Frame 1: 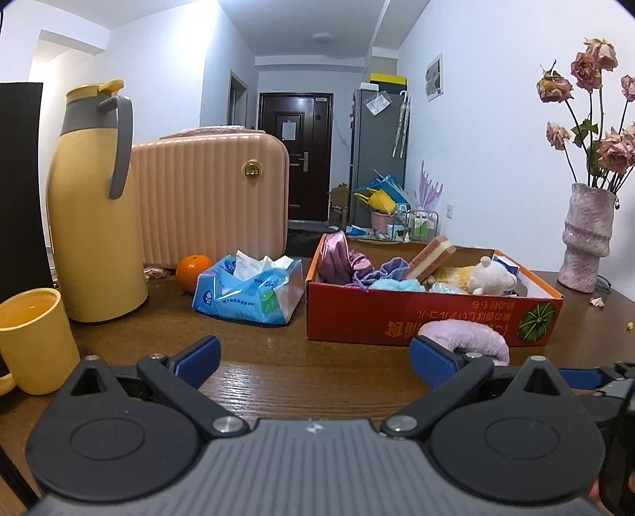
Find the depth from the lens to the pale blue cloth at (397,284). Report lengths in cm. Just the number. 29.9
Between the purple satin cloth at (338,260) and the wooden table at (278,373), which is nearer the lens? wooden table
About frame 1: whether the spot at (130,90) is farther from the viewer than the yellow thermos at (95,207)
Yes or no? yes
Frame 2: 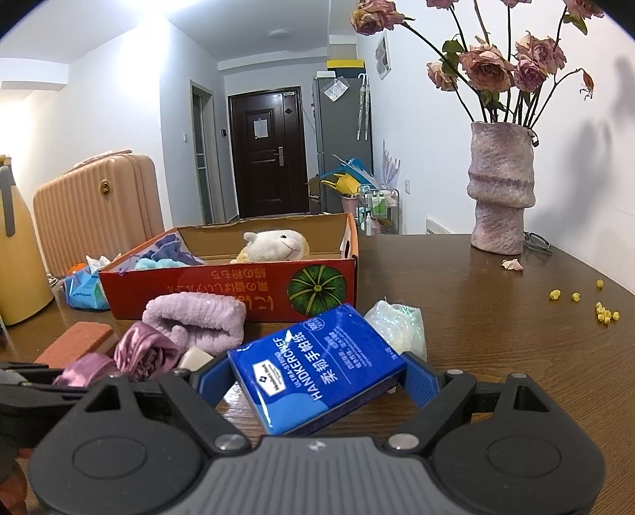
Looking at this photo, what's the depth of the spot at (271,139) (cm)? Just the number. 414.9
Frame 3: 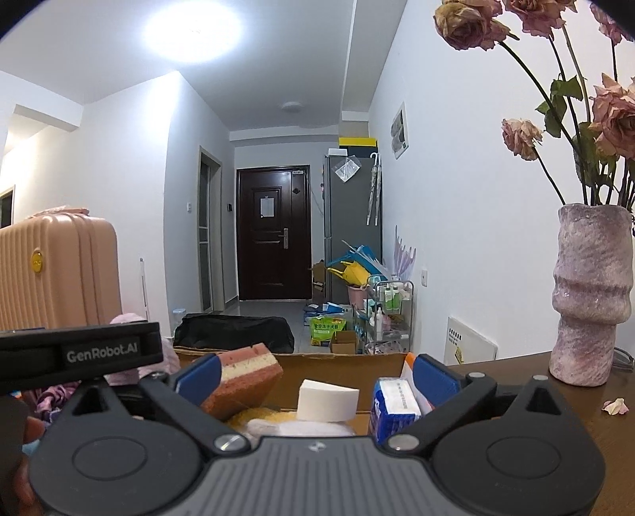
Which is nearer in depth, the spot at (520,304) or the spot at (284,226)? spot at (520,304)
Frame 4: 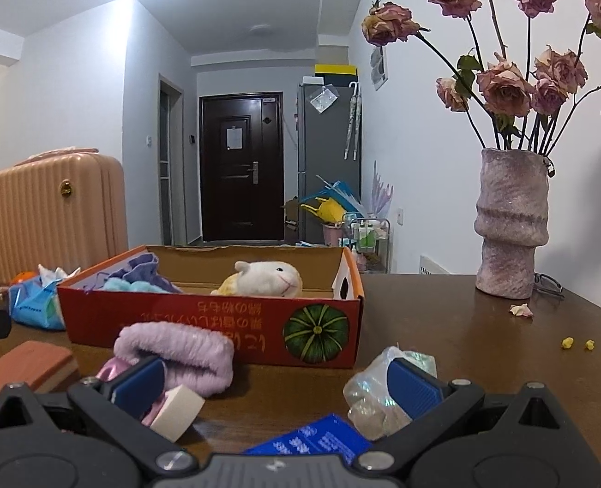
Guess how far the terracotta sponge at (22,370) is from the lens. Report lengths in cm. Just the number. 20.4
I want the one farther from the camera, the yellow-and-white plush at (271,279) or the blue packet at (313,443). yellow-and-white plush
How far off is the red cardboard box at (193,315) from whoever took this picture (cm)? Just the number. 29.8
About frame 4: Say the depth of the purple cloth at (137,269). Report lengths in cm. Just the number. 33.6
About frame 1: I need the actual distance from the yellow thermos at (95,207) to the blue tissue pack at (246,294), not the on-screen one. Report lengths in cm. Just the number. 21.6
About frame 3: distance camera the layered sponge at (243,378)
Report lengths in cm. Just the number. 19.3
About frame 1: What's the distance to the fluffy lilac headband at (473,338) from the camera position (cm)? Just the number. 24.4
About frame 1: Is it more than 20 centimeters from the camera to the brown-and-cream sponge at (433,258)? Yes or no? yes
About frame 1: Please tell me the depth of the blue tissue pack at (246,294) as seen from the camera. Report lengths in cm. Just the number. 34.8
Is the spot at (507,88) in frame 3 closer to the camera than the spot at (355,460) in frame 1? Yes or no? no
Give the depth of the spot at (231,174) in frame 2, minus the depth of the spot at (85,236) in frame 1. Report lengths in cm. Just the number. 406.0
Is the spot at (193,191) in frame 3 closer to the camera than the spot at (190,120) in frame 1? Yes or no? no
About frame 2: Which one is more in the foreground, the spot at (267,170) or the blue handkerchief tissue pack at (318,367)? blue handkerchief tissue pack at (318,367)
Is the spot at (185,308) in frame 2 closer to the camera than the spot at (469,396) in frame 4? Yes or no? no
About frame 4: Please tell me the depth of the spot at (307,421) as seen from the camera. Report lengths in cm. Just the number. 22.9
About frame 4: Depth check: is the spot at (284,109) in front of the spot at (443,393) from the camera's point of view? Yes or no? no
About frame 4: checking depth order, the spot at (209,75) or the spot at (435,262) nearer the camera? spot at (435,262)
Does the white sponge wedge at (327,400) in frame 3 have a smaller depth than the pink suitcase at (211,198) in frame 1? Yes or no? yes
